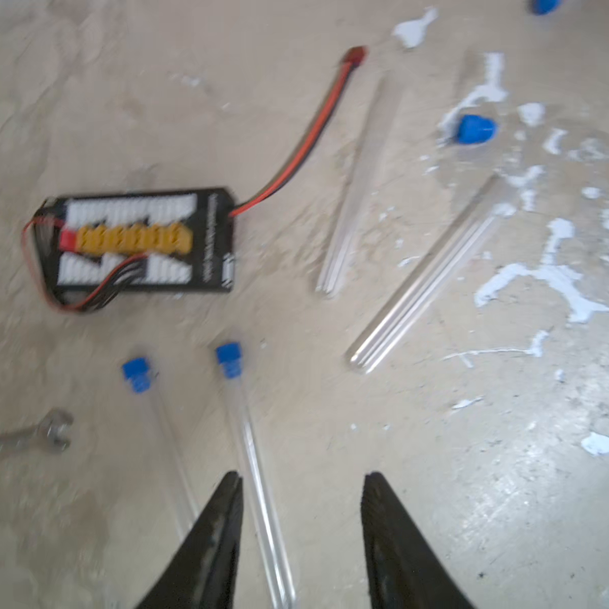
<question>In a straight line, how far is the test tube at pixel (x=229, y=351) from the fingertips? A rough figure will do. Don't use digits.</question>
<answer>one hundred thirty-eight millimetres</answer>
